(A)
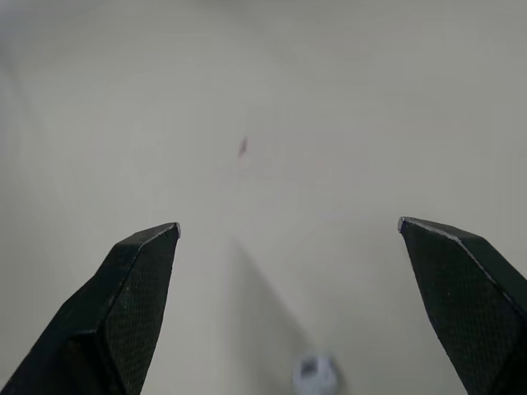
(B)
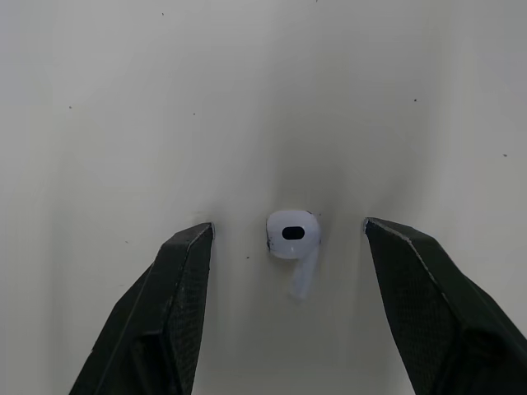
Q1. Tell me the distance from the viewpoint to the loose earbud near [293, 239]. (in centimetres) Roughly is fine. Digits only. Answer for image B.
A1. 10

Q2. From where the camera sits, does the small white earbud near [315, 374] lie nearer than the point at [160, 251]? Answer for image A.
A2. No.

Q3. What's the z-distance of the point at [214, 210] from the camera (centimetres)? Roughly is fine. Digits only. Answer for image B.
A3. 10

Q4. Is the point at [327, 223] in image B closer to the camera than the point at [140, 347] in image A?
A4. No.

